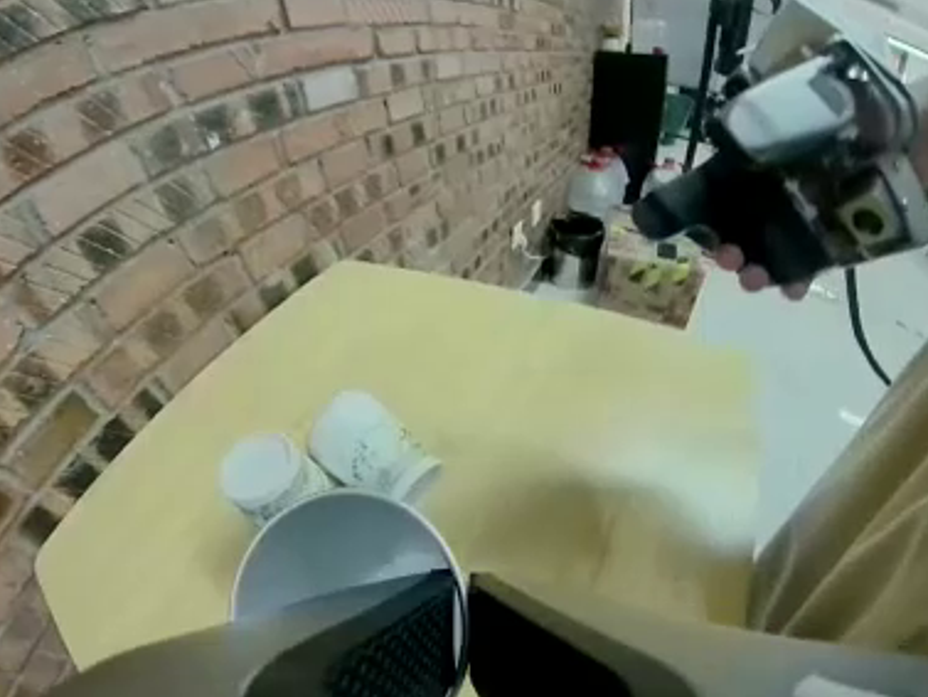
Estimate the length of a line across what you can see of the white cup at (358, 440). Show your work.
Physical size ≈ 9.2 cm
Opposite edges: (327, 409), (416, 498)
Size in the image = √((416 - 327)² + (498 - 409)²) = 126 px
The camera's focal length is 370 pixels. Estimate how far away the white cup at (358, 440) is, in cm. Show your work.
Distance = focal length · physical size / size in the image = 370 · 9.2 / 126 = 27.0 cm
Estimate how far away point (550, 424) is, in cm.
32.6
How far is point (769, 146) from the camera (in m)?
0.10
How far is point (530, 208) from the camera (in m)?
1.37
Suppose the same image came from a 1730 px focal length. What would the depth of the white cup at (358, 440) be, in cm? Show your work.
Distance = focal length · physical size / size in the image = 1730 · 9.2 / 126 = 126.3 cm
